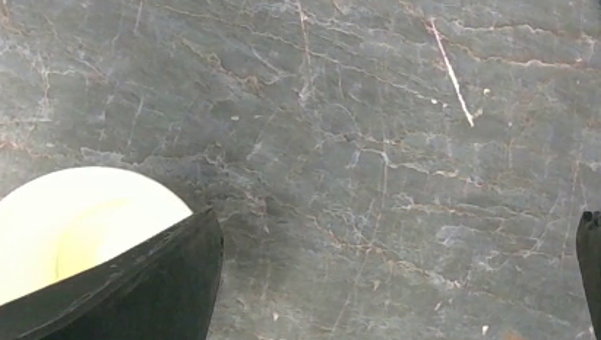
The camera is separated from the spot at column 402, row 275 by 14.1 in.
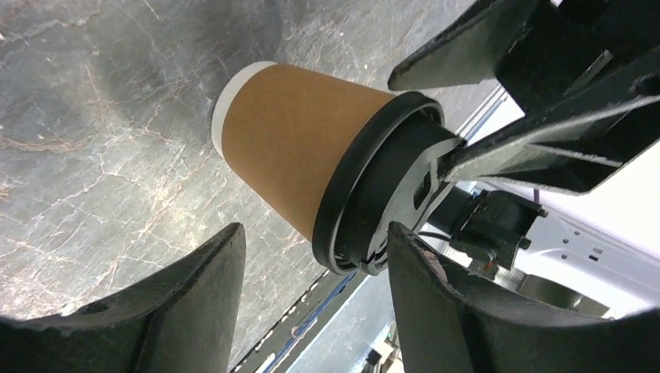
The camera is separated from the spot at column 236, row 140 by 7.3 in.
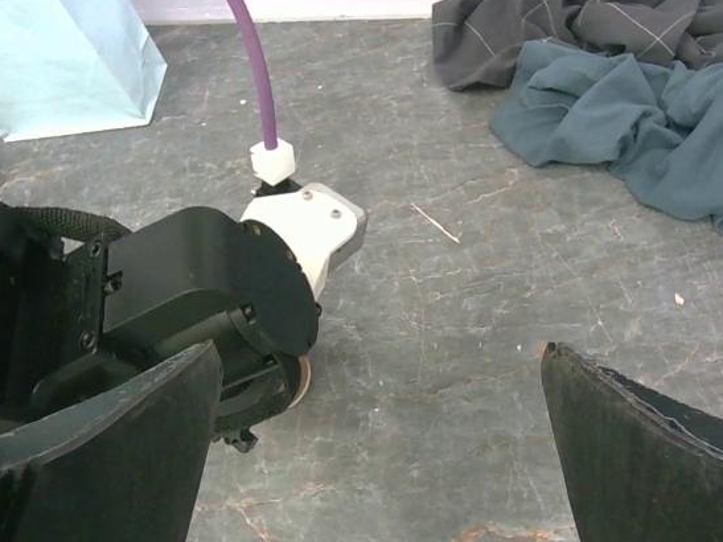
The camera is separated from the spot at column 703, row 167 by 18.8 in.
